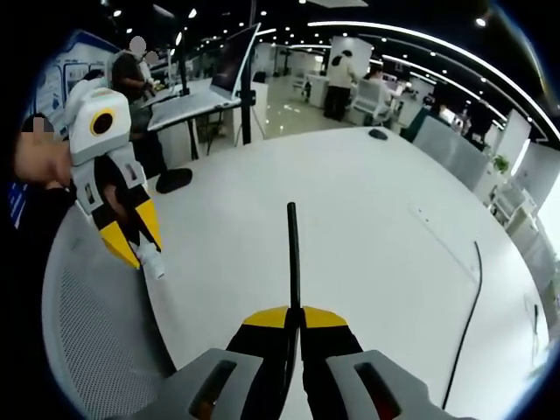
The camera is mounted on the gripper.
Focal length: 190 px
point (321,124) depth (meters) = 2.90
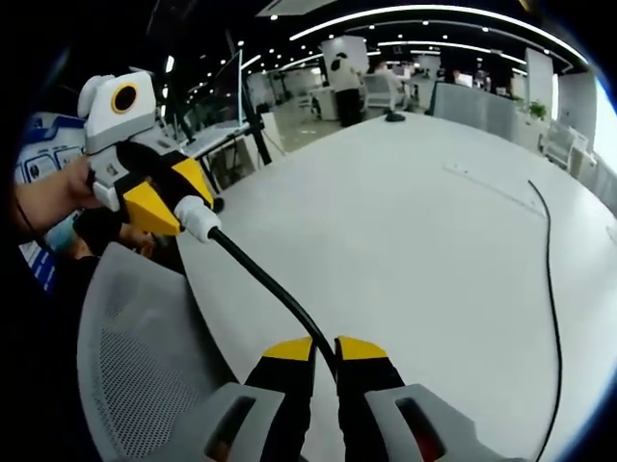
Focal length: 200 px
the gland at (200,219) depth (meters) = 0.10
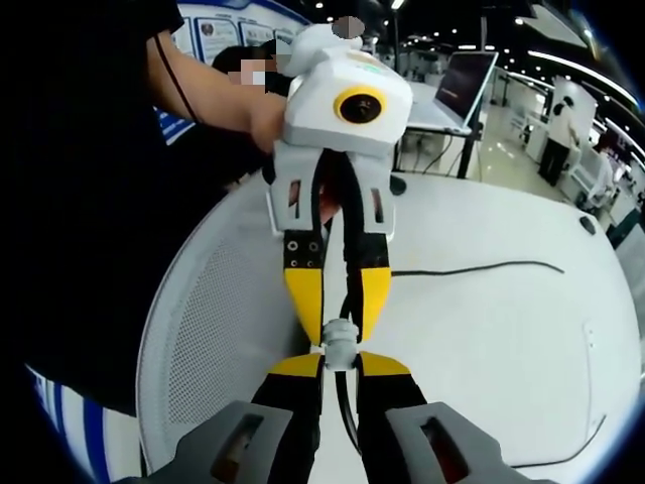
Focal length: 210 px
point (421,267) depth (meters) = 0.34
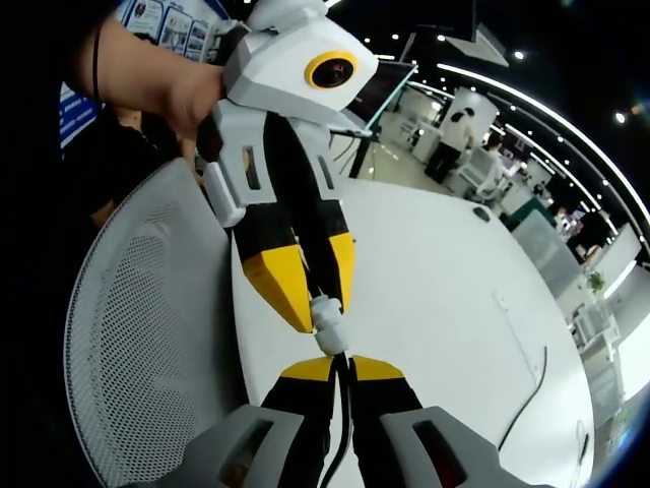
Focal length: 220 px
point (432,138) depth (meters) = 3.30
